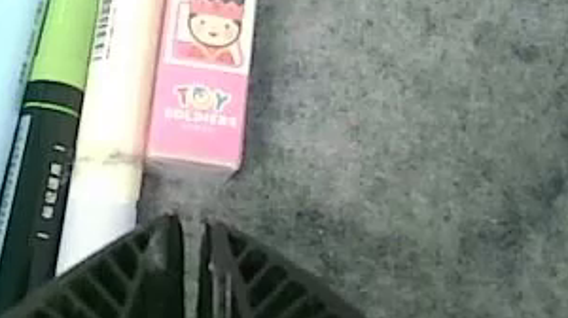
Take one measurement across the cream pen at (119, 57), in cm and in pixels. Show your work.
Physical size ≈ 1.1 cm
Edge pixels: (92, 53), (155, 63)
Size in pixels = √((155 - 92)² + (63 - 53)²) = 64 px
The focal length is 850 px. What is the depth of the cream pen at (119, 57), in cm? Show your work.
Depth = focal length × physical size / size in pixels = 850 × 1.1 / 64 = 14.6 cm
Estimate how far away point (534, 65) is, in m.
0.176
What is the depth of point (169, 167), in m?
0.151
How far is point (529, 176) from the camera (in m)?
0.168
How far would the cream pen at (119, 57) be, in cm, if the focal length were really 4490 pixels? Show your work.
Depth = focal length × physical size / size in pixels = 4490 × 1.1 / 64 = 77.2 cm
